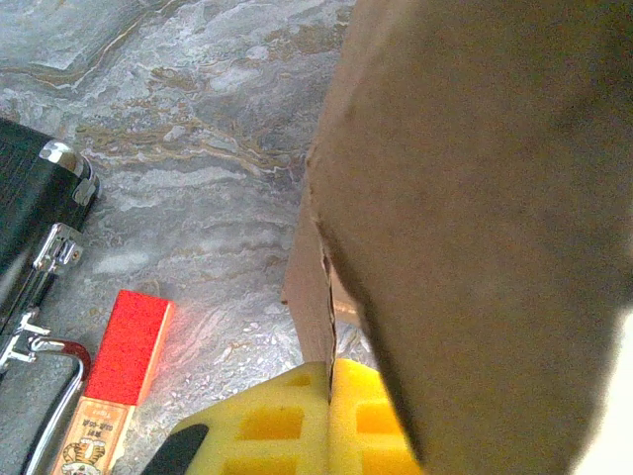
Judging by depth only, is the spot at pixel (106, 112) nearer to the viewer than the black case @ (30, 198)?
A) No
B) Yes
A
